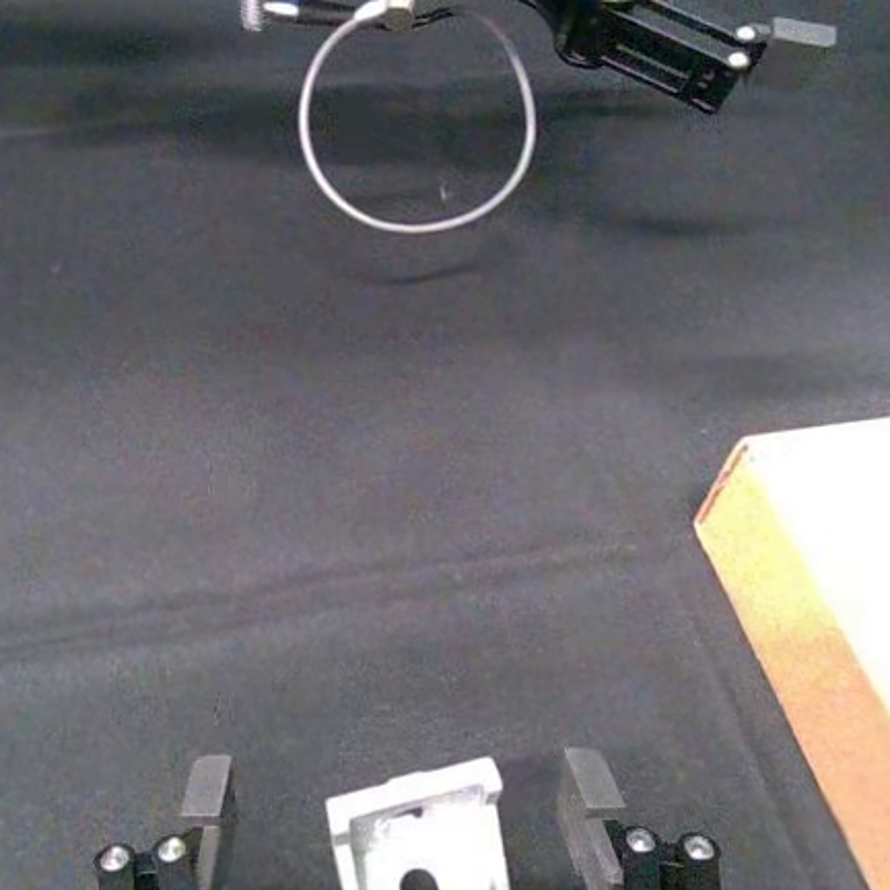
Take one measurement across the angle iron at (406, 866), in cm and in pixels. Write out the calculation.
True size ≈ 3.6 cm
Endpoints: (338, 875), (503, 855)
Size in pixels = √((503 − 338)² + (875 − 855)²) = 166 px
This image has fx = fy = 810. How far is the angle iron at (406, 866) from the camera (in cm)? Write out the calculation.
Distance from the camera = focal length × true size / size in pixels = 810 × 3.6 / 166 = 17.6 cm
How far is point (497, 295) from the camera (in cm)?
30.8
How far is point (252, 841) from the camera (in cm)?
19.4
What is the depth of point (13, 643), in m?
0.225
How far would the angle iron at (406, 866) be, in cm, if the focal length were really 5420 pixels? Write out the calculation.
Distance from the camera = focal length × true size / size in pixels = 5420 × 3.6 / 166 = 117.5 cm
